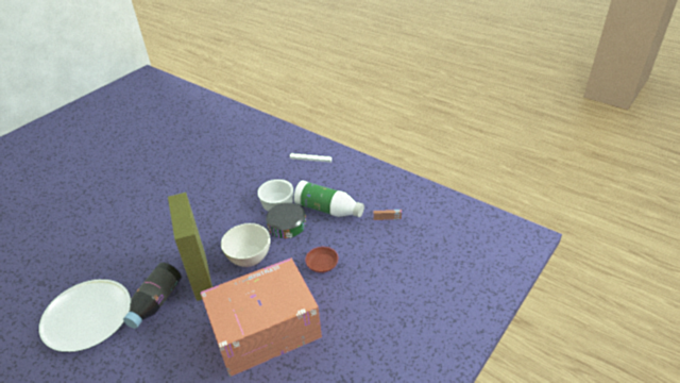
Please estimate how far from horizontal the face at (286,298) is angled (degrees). 0
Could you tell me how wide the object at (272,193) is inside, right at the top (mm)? 72
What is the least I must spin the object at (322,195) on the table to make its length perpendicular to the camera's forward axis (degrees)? 26
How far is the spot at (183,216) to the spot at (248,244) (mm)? 202
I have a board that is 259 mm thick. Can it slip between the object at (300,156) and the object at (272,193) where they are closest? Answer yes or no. no
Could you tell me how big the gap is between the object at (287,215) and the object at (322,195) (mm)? 13
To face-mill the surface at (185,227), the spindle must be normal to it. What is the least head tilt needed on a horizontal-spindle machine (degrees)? 90
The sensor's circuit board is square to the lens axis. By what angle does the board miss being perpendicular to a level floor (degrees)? 41
